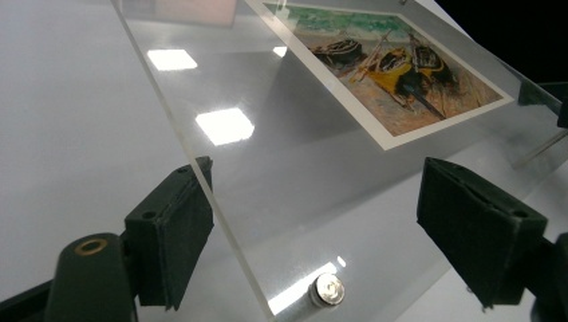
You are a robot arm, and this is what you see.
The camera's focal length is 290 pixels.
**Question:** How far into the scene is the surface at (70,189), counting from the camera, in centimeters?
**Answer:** Around 12 centimeters.

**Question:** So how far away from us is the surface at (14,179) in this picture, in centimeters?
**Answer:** Depth: 11 centimeters.

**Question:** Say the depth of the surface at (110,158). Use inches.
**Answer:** About 5 inches from the camera.

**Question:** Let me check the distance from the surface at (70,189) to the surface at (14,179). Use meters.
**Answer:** Straight line: 0.02 meters.

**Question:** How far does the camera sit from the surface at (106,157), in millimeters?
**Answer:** Estimated at 133 millimeters.

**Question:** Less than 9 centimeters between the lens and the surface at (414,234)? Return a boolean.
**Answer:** false

